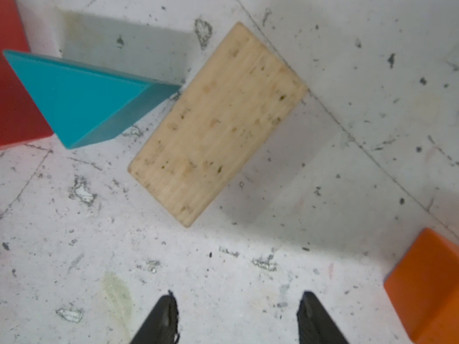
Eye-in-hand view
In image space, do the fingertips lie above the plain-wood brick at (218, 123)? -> No.
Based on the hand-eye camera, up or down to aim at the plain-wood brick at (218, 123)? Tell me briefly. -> In the picture, up.
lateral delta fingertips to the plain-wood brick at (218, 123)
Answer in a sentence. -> It's 0.006 m to the left.
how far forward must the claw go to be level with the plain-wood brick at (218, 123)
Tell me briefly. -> Still 0.025 m.
